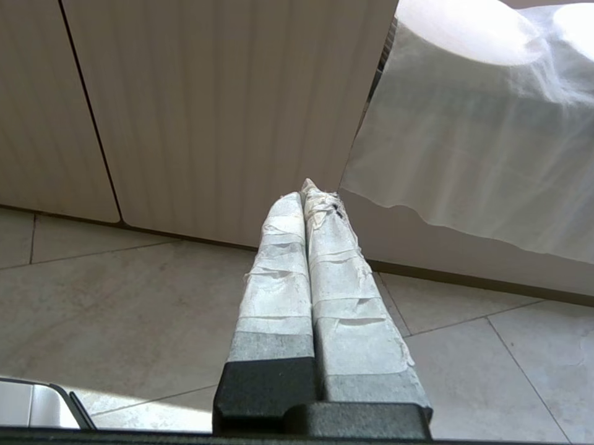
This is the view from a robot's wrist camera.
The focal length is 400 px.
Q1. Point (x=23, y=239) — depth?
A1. 0.825 meters

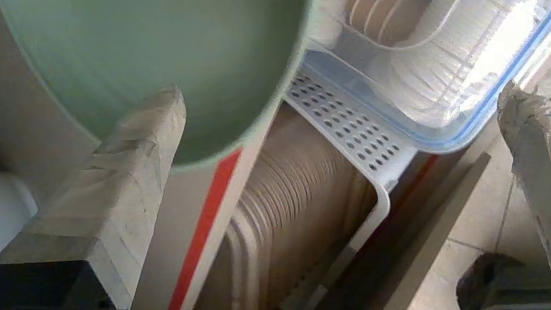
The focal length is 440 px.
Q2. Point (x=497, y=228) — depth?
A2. 0.663 meters

